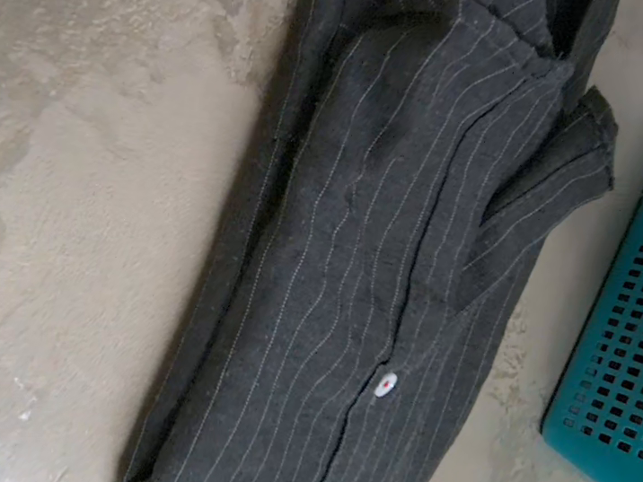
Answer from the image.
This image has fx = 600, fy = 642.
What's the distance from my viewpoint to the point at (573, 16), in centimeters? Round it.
31 cm

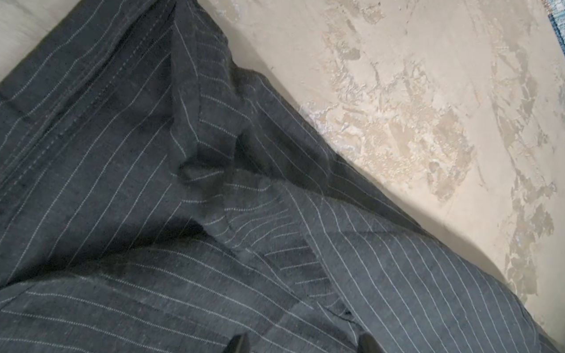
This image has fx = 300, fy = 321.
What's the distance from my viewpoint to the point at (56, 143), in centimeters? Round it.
18 cm

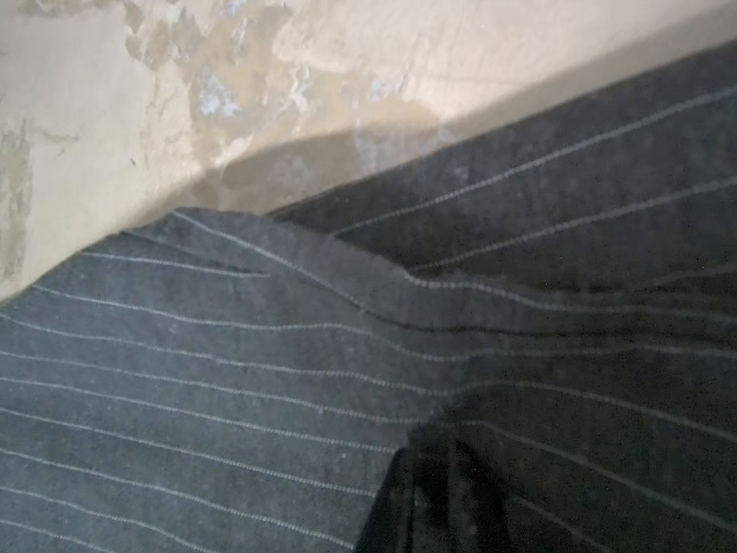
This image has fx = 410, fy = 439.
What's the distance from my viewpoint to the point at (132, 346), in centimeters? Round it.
16 cm

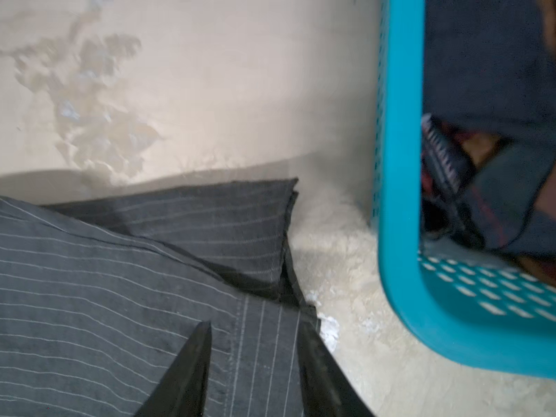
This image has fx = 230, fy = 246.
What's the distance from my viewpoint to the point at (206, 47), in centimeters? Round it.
20 cm

